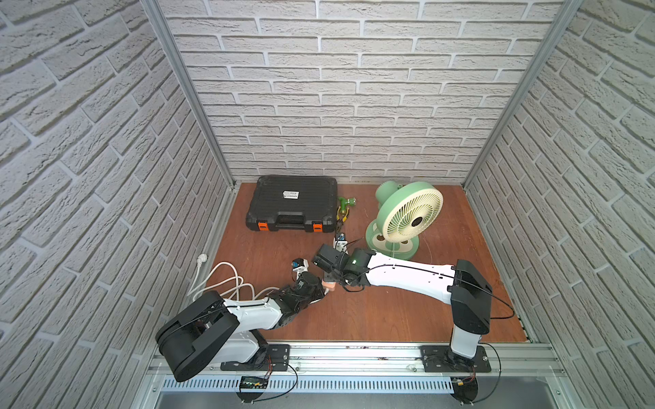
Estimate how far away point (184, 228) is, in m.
0.890
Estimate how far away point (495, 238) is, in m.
1.050
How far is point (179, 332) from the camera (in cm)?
43.9
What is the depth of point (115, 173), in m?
0.602
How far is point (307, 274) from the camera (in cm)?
72.4
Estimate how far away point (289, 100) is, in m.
0.941
